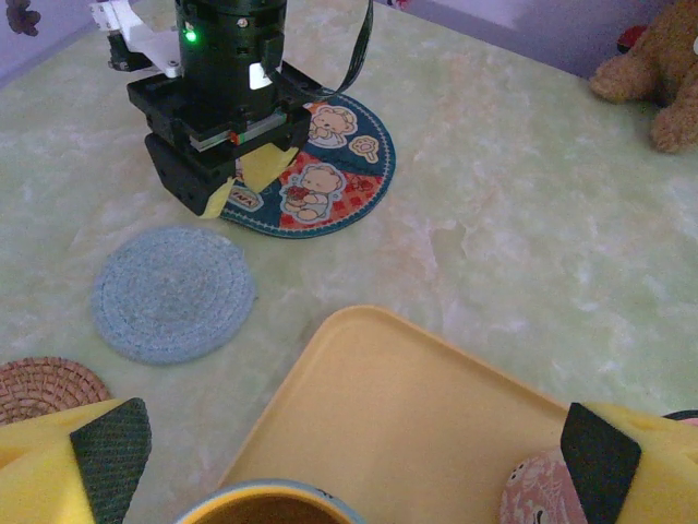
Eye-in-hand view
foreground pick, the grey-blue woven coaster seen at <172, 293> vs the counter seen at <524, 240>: The grey-blue woven coaster.
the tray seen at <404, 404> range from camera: 27 cm.
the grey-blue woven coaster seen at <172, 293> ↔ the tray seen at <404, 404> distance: 17 cm.
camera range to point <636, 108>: 44 cm.
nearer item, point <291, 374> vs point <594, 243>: Point <291, 374>.
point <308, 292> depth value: 31 cm.
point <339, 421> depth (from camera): 26 cm.
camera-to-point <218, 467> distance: 24 cm.
